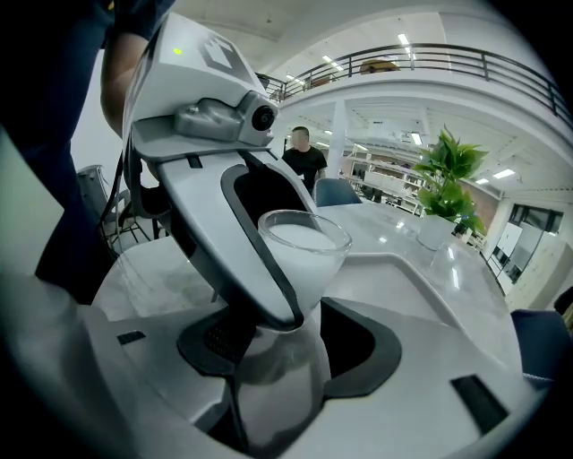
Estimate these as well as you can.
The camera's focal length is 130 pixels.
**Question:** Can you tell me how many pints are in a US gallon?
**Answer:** There are eight pints in a US gallon.

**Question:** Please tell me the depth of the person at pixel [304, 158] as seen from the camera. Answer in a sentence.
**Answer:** The estimated depth of the person at pixel [304, 158] from the camera is 1.42 metres.

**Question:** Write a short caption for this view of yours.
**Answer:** A gripper and a glass of something white at a table in a bright, open room.

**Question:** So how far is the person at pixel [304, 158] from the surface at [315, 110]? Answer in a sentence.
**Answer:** The Euclidean distance from the person at pixel [304, 158] to the surface at [315, 110] measures 2.79 metres.

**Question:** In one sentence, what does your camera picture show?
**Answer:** It shows a white and grey gripper device and a glass with white contents over a pale table, in a bright room with two people, a potted plant and an upper balcony.

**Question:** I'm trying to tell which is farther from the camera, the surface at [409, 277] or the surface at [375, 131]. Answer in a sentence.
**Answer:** Checking the surface at [409, 277] against the surface at [375, 131], the farther from the camera turns out to be the surface at [375, 131].

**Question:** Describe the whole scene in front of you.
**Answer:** A white and grey gripper device with a small camera is in the foreground, with a clear glass of white contents at its jaws, above a pale table with a tray on it. Someone in dark clothing stands close by on the left, and another person in a black top is farther back. The room is bright and white, with a green potted plant, blue chairs and a railed upper level.

